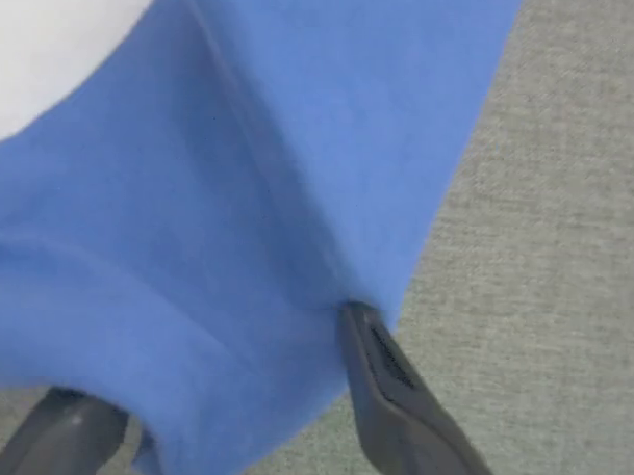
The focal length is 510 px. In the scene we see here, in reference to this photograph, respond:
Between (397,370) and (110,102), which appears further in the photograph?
(110,102)

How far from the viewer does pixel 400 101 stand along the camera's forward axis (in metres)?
0.129

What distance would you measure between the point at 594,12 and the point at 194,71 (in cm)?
10.2

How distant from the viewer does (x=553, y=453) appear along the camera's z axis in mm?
127

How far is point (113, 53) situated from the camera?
12.2 centimetres

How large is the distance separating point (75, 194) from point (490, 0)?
11.3 cm

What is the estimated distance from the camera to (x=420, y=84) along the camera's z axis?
13.1cm

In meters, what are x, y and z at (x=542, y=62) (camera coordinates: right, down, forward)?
(0.055, -0.043, 0.140)

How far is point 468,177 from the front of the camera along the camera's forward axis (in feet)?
0.437

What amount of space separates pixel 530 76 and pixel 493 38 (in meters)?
0.013

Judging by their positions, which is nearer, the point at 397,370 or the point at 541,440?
the point at 397,370

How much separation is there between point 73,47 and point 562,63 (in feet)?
0.400

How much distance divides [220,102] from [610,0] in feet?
0.337

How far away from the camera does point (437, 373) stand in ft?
0.412

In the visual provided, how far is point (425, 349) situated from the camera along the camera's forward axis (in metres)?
0.125

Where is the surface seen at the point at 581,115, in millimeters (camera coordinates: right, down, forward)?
(64, -30, 140)

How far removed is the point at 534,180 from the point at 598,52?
0.037 meters

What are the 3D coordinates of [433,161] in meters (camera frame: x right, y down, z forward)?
(0.027, -0.018, 0.130)

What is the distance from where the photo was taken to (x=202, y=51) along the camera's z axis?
0.122 metres

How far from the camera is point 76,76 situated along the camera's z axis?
0.396 feet
